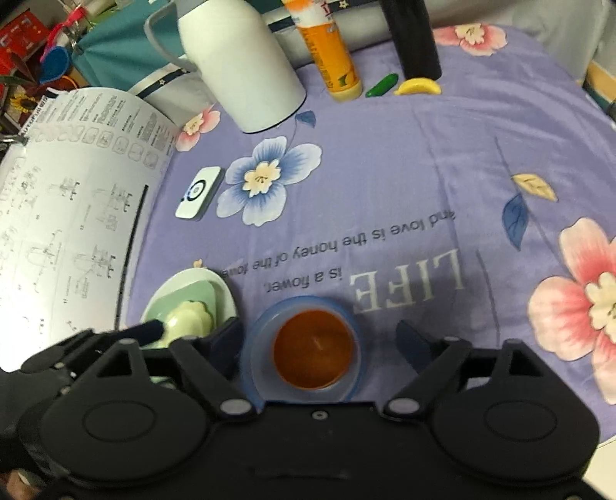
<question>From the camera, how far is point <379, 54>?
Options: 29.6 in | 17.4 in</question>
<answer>17.4 in</answer>
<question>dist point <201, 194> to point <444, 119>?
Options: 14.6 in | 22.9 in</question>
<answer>14.6 in</answer>
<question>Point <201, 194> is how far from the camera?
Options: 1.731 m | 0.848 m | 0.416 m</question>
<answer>0.416 m</answer>
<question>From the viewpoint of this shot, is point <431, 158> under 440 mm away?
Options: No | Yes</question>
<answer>Yes</answer>
